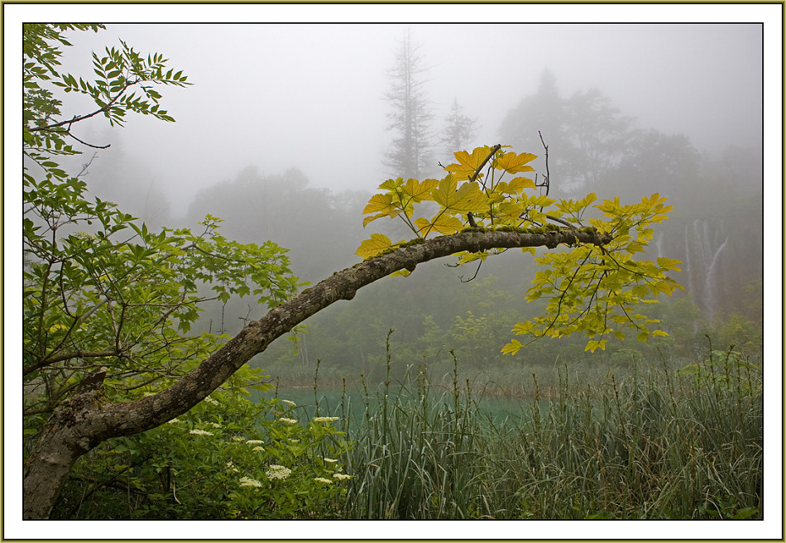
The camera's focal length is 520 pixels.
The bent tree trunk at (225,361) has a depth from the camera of 6.0 feet.
